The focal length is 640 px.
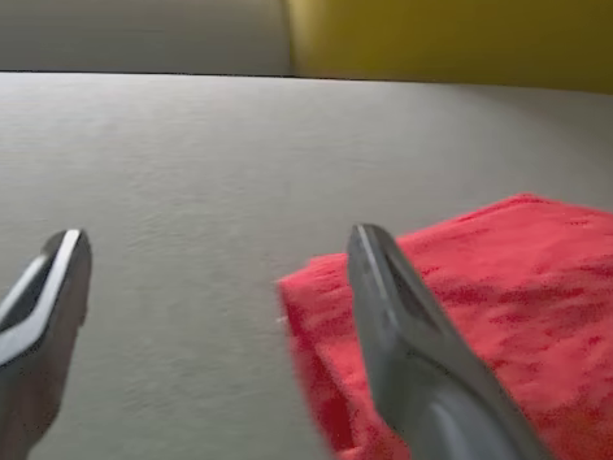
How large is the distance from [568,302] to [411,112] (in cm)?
20.5

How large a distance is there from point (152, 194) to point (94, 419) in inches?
4.52

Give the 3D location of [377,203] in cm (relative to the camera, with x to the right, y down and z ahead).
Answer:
(3.3, -1.3, 31.4)

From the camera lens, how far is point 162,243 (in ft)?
0.888

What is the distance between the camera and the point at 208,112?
1.179 ft

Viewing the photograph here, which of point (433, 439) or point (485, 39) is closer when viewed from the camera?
point (433, 439)

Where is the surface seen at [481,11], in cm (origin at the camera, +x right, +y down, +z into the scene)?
(13.2, -16.8, 50.6)

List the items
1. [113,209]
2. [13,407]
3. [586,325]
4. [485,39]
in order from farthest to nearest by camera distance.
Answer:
[485,39] → [113,209] → [586,325] → [13,407]

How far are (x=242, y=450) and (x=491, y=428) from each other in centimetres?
15.3

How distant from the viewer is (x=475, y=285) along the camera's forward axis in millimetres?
221

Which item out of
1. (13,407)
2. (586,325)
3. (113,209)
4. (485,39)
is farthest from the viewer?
(485,39)

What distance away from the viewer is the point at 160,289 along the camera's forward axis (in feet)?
0.832

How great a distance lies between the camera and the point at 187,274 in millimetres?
261

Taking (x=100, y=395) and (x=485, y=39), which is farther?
(x=485, y=39)

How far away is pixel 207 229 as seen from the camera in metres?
0.282

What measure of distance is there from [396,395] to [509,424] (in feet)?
0.054

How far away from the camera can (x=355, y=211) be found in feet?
1.007

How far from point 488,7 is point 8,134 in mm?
369

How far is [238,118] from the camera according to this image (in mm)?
357

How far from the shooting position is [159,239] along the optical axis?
10.74 inches

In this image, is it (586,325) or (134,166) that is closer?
(586,325)

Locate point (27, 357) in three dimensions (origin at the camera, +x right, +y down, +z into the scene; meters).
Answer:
(-0.035, 0.016, 0.078)

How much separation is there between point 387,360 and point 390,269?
0.62 inches
